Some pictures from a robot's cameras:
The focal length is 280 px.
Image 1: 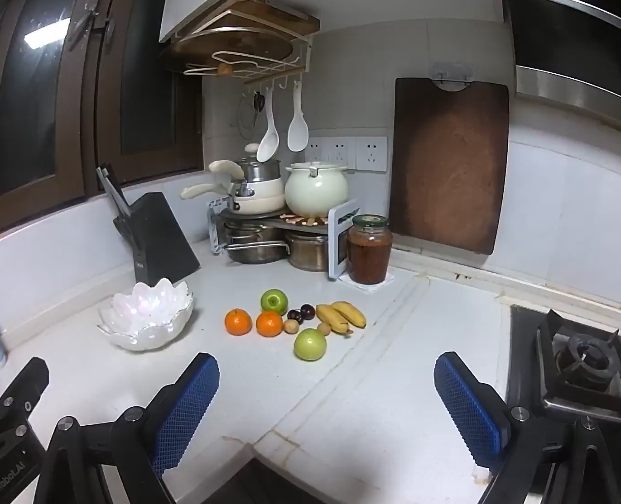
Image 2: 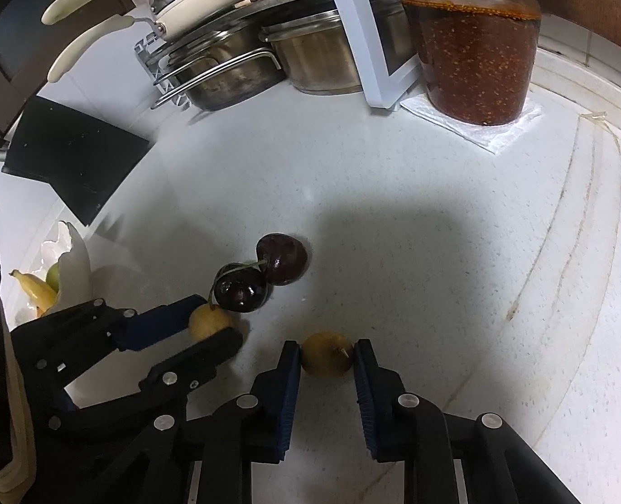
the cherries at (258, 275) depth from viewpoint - 14 centimetres
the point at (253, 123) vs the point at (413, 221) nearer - the point at (413, 221)
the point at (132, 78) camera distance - 35 centimetres
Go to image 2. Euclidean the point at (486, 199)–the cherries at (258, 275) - 14 centimetres
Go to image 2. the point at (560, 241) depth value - 11 centimetres
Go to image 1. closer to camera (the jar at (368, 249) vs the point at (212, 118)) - the jar at (368, 249)
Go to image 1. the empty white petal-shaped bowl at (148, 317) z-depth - 49 centimetres
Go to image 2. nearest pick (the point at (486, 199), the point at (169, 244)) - the point at (486, 199)
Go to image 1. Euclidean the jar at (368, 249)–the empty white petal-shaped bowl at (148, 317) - 48 centimetres
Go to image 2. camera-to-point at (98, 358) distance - 11 centimetres
